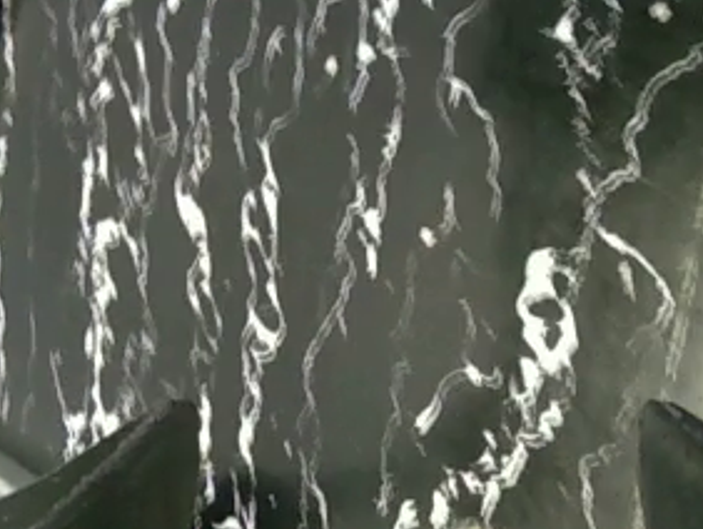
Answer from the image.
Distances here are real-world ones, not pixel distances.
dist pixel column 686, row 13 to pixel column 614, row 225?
I'd say 2.9 inches.

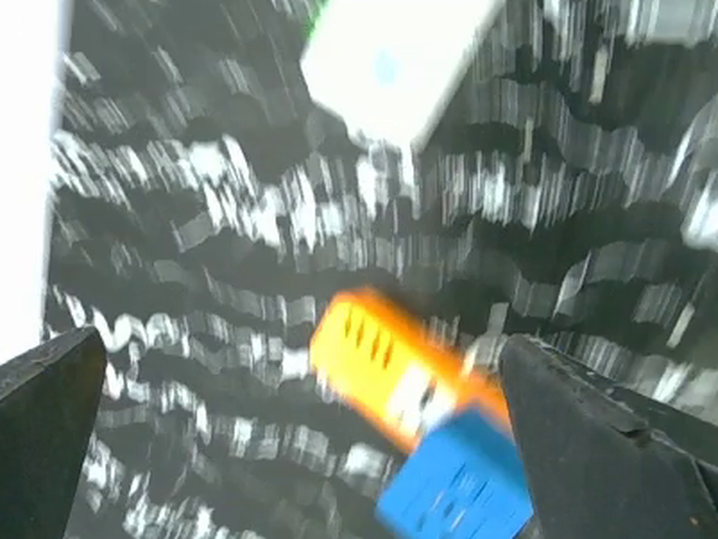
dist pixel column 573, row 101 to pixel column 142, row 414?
I'd say 15.6 inches.

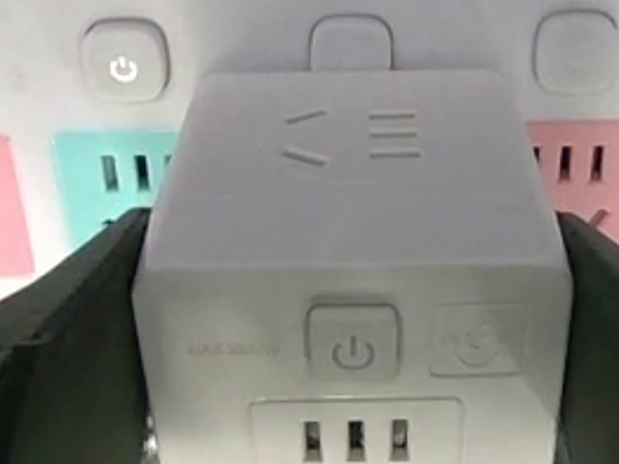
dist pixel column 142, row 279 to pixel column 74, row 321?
I'd say 0.9 inches.

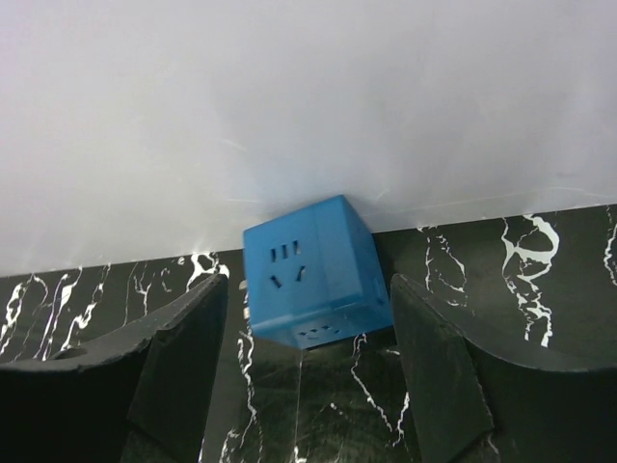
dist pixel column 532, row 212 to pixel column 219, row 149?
I'd say 6.6 inches.

